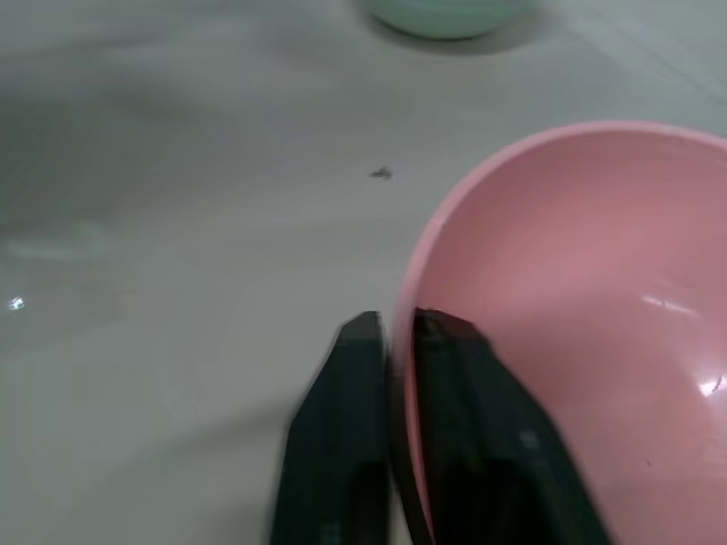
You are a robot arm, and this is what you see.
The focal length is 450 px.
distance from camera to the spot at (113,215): 184 millimeters
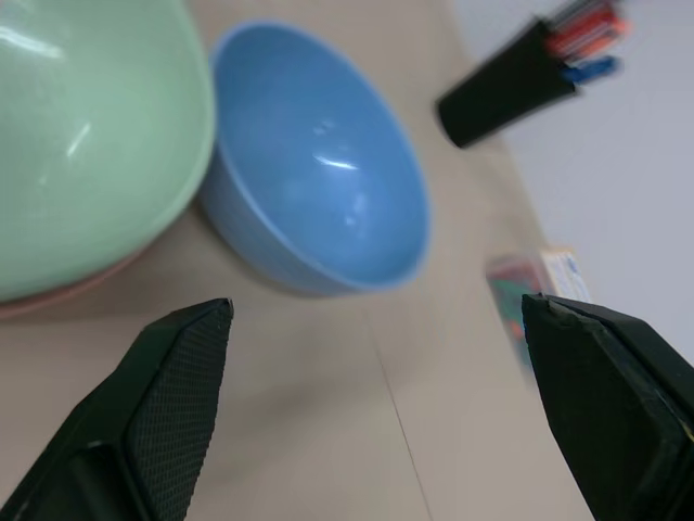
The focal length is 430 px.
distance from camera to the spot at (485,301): 429 millimeters
